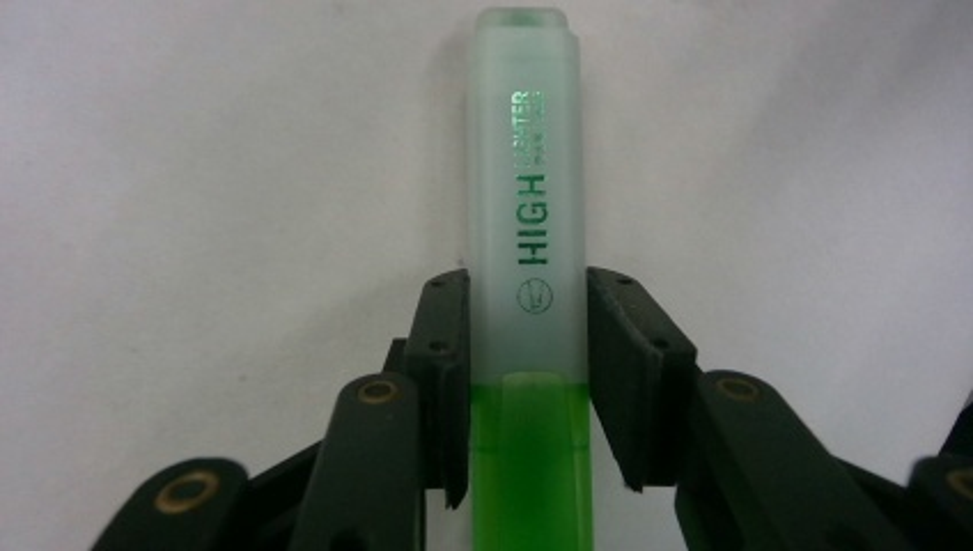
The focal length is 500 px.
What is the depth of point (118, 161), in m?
0.116
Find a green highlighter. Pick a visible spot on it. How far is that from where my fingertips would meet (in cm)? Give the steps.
Where the fingertips would meet: at (528, 308), depth ≈ 11.4 cm
Green highlighter: at (531, 464), depth ≈ 8.2 cm
Forward = object depth - fingertip depth = 8.2 - 11.4 = -3.2 cm
Right of the fingertips ≈ -0.2 cm
Down from the fingertips ≈ 2.4 cm
Total distance = √(forward² + right² + down²) = √((-3.2)² + (-0.2)² + 2.4²) = 4.0 cm
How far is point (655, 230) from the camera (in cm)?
12.7
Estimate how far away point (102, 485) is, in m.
0.106
